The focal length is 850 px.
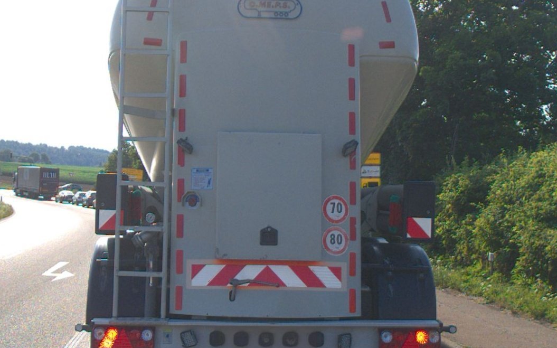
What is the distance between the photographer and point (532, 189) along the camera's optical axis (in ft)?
48.0

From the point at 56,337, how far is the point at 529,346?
5.12 metres

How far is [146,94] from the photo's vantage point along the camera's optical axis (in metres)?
6.61

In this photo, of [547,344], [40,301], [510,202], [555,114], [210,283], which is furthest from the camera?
[555,114]

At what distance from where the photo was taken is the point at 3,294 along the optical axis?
13.4 m

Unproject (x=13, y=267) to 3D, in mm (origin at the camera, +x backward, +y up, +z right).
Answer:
(-18568, -1971, -5866)

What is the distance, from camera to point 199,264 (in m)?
5.89

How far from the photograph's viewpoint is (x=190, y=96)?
241 inches

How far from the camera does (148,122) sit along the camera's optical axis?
6.28 m

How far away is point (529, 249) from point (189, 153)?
8.46 metres

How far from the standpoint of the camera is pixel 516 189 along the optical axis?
14.9 meters

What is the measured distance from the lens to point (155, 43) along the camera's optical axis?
6.24m

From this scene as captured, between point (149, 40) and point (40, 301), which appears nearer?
point (149, 40)

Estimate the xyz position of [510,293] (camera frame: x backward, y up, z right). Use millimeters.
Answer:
(-12617, -1672, 3384)

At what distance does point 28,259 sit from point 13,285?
6.43 meters

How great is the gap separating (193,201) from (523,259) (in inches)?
337

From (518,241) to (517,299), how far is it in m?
2.79

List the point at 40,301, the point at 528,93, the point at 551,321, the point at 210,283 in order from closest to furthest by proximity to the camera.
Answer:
the point at 210,283
the point at 551,321
the point at 40,301
the point at 528,93

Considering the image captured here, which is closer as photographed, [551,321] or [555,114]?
[551,321]

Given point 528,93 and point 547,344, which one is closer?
point 547,344

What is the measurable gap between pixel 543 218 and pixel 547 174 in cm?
152

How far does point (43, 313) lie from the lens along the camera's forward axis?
37.2 ft

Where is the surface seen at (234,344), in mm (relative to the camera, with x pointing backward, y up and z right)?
(-5826, -1117, -302)
